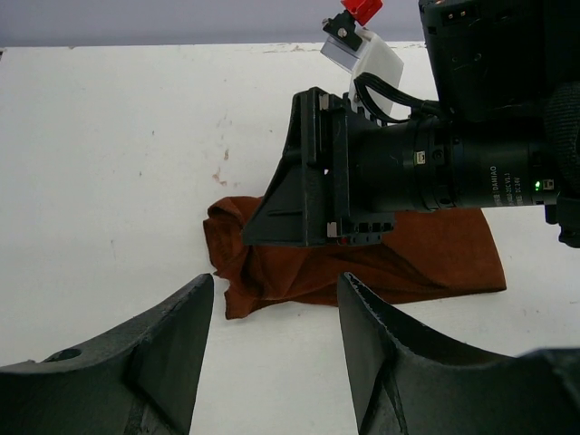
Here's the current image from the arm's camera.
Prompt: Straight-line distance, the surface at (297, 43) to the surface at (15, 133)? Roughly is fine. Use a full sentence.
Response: Measured point to point, the surface at (297, 43) and the surface at (15, 133) are 41 cm apart.

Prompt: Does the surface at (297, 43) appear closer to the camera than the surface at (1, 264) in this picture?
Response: No.

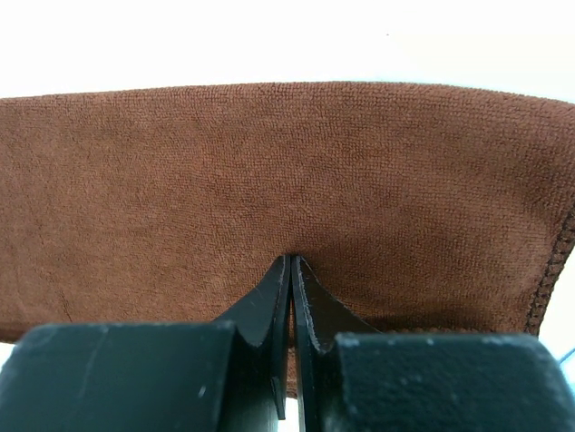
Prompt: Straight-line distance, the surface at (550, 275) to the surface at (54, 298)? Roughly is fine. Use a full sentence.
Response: Measured point to point, the surface at (550, 275) and the surface at (54, 298) are 24 cm apart.

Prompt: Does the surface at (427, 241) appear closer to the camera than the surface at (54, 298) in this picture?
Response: Yes.

